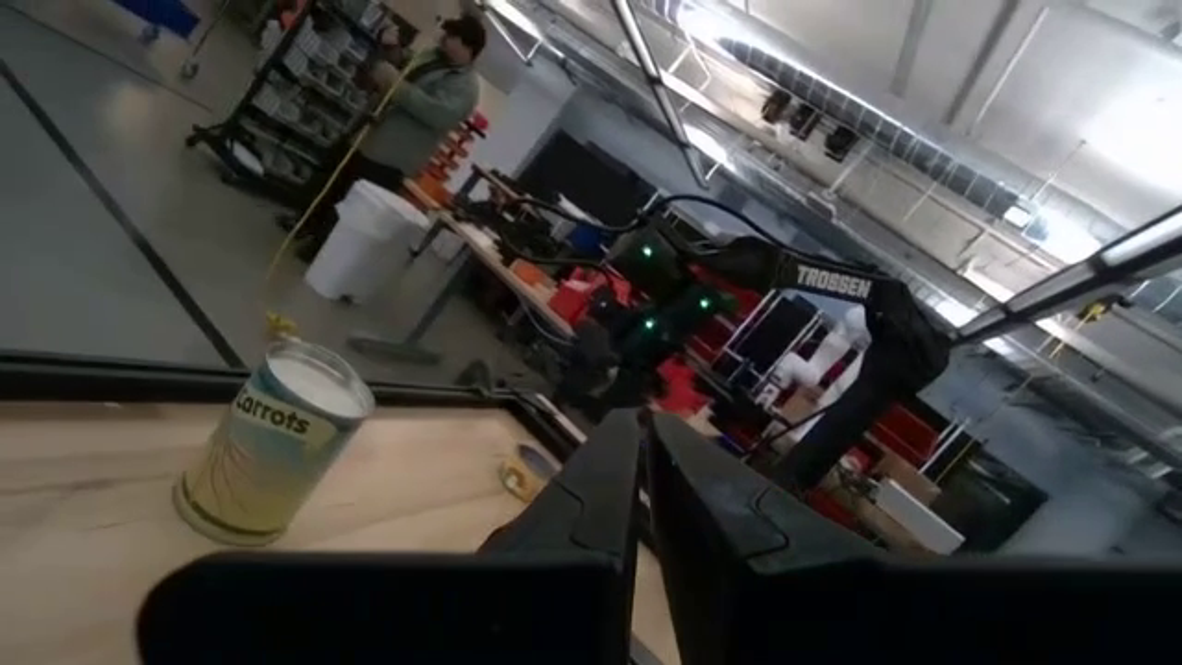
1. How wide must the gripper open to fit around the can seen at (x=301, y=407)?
0.062 metres
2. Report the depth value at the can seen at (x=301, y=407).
0.319 metres
